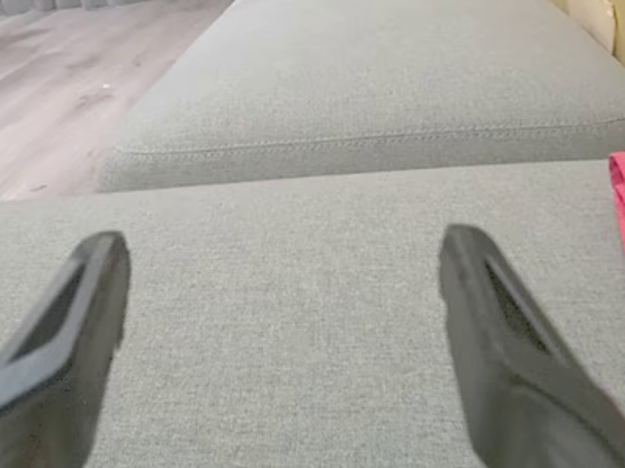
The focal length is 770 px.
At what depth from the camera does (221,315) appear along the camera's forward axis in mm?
348

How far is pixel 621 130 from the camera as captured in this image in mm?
693

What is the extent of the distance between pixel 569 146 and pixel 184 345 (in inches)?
18.46

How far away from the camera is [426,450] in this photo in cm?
26.7

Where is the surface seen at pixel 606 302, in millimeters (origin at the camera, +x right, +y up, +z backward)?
(124, -29, -334)

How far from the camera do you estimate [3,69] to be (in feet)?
8.99

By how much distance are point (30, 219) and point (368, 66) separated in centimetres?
42.6

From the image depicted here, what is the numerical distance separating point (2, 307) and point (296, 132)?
0.39 meters

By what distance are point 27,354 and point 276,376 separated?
22.6 cm

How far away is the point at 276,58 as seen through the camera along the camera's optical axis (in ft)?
2.82

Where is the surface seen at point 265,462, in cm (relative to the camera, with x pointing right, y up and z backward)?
(-1.6, -7.8, -26.9)

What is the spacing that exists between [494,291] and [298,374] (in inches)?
8.54

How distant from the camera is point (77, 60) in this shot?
2759 millimetres

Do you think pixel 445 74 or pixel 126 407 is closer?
pixel 126 407

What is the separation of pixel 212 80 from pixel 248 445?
61.3cm

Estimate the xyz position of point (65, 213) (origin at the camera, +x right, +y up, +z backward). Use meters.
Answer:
(-0.163, 0.013, -0.498)

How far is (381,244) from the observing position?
0.40 metres

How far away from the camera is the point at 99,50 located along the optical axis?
2.83 meters

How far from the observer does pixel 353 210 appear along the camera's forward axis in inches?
17.55
